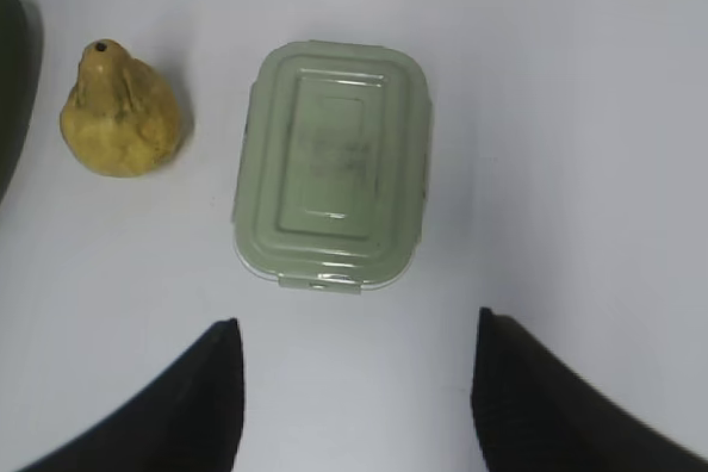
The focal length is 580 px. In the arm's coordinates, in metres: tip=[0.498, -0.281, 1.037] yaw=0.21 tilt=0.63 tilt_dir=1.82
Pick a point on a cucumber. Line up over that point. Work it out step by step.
Cucumber: at (7, 74)
Going straight down, the gripper lands at: (362, 355)
Gap right in the image ≈ -0.227 m
Gap up in the image ≈ 0.180 m
Image right, in the arm's axes = (cos(yaw), sin(yaw)) = (cos(0.21), sin(0.21)) = (0.978, 0.208)
Image up, in the arm's axes = (-sin(yaw), cos(yaw)) = (-0.208, 0.978)
Move = gap right · image right + gap up · image up = -0.227 · (0.978, 0.208) + 0.180 · (-0.208, 0.978) = (-0.259, 0.129) m
New position = tip + move = (0.498, -0.281) + (-0.259, 0.129) = (0.239, -0.152) m
Length of the move = √((-0.259)² + 0.129²) = 0.289 m
Lined up before moving (within 0.02 m)? 0.289 ≥ 0.02, so no
